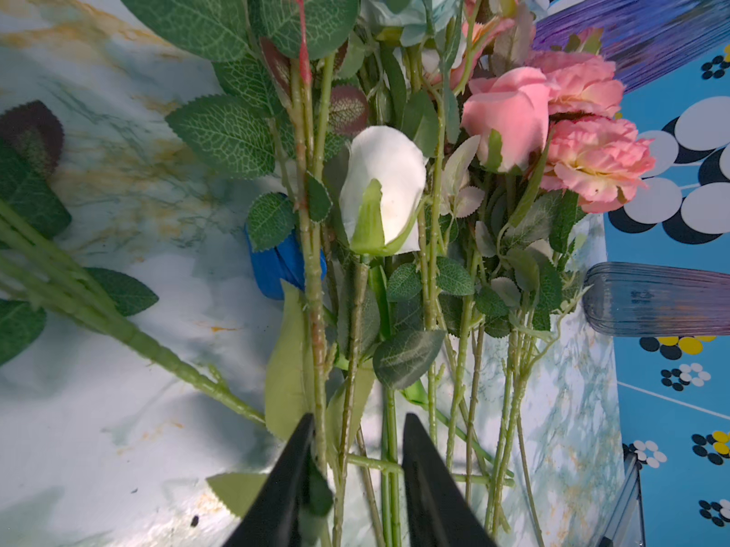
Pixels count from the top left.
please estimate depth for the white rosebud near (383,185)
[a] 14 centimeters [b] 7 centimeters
a
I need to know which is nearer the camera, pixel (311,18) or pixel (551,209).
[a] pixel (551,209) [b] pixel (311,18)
b
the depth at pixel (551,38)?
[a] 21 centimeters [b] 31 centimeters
b
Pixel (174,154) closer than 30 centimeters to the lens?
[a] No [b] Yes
b
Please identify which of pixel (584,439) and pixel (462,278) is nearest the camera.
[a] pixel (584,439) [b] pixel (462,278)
b
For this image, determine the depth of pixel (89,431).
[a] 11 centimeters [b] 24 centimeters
a
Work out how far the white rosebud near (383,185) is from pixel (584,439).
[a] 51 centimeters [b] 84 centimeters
a
